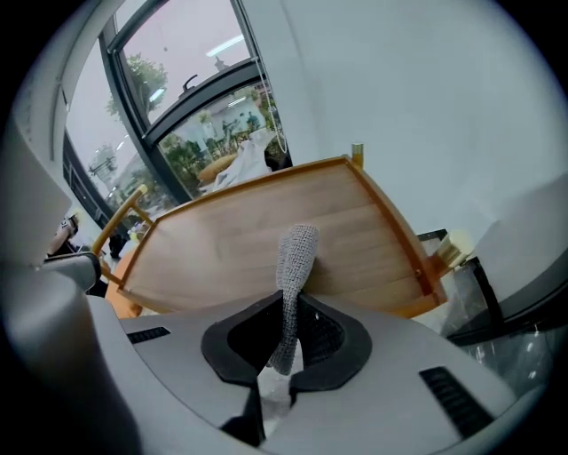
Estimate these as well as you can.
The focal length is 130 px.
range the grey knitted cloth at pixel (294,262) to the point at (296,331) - 5.7 cm
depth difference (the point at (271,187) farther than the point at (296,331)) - 17.8 cm
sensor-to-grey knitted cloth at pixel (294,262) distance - 10.6 cm
